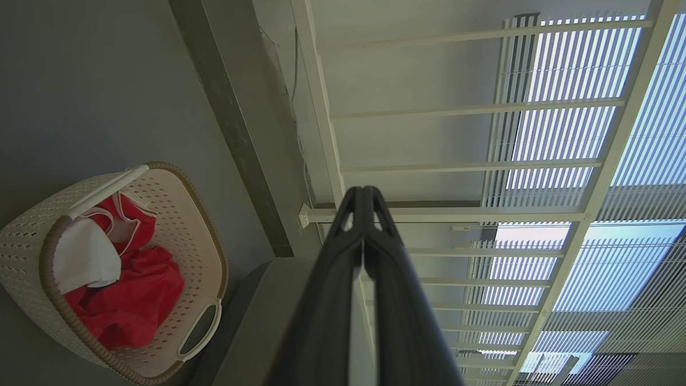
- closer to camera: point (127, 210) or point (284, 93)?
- Point (127, 210)
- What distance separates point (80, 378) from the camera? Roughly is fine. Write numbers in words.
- Forty centimetres
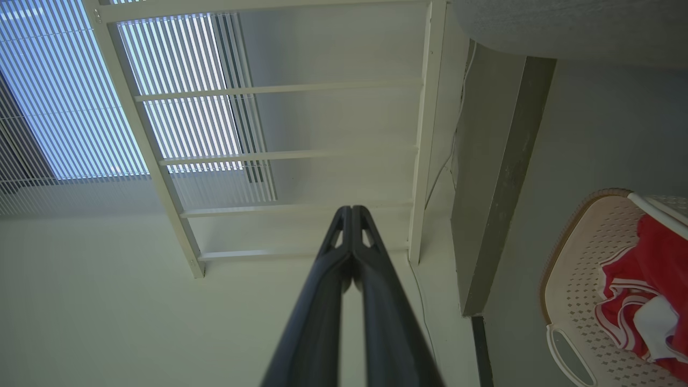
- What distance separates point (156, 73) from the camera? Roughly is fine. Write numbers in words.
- Seventy-five centimetres
